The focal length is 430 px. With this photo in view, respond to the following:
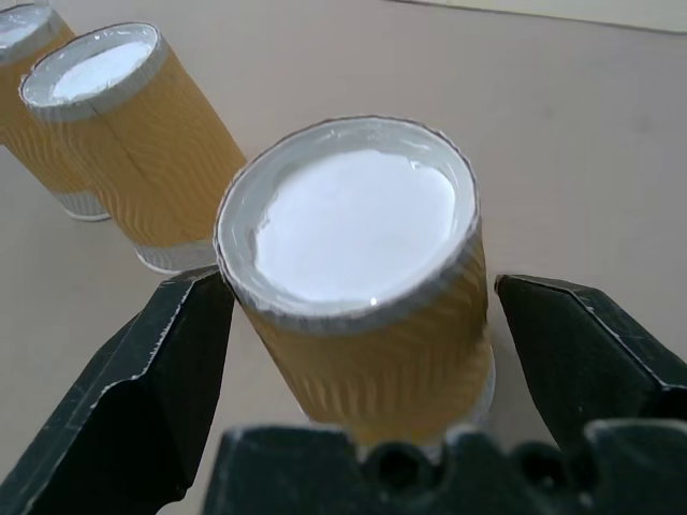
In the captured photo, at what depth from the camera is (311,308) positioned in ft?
0.243

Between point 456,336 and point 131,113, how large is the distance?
0.126 metres

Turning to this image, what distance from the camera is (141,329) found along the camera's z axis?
0.065m

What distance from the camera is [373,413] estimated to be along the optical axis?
9.2 centimetres

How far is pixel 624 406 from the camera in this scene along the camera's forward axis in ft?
0.204

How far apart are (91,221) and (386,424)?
19.9 cm

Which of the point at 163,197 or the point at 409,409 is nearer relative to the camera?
the point at 409,409

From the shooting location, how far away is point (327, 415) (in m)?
0.094

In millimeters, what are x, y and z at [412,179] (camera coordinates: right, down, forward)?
(16, -17, 92)

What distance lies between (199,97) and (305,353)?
0.125 m

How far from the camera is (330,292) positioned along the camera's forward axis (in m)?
0.077

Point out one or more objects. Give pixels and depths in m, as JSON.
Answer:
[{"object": "cup", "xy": [361, 281], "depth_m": 0.077}]

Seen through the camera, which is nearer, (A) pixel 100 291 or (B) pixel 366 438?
(B) pixel 366 438

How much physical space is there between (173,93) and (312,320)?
4.52 inches

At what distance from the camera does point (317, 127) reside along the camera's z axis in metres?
0.102

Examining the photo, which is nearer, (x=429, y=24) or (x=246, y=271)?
(x=246, y=271)

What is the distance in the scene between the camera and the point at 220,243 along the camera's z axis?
8.6 centimetres

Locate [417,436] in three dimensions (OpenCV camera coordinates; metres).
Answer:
(0.018, 0.041, 0.097)
